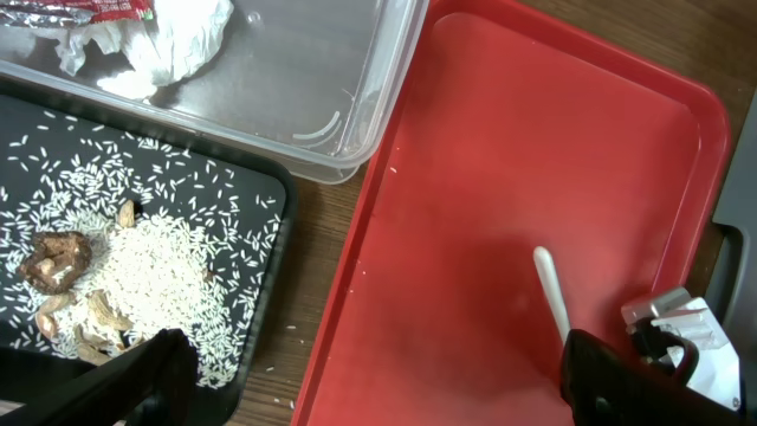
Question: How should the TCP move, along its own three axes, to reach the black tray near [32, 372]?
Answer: Left 23.3 centimeters, down 13.5 centimeters and forward 11.1 centimeters.

